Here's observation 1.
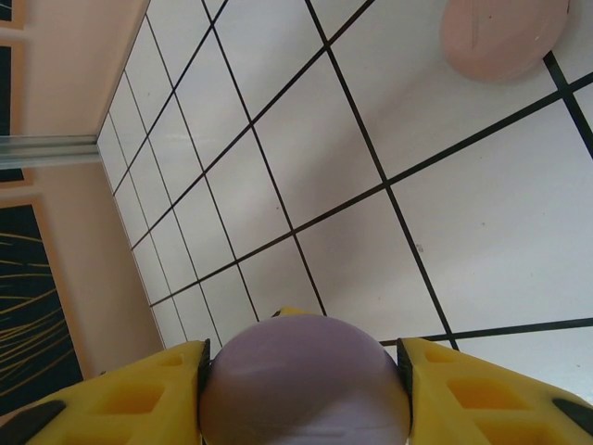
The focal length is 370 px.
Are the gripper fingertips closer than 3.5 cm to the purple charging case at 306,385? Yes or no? Yes.
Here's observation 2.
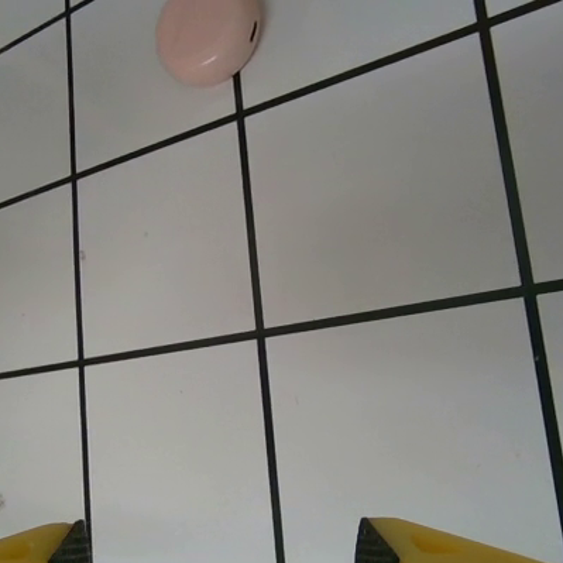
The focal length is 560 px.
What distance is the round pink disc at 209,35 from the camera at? 24.0 cm.
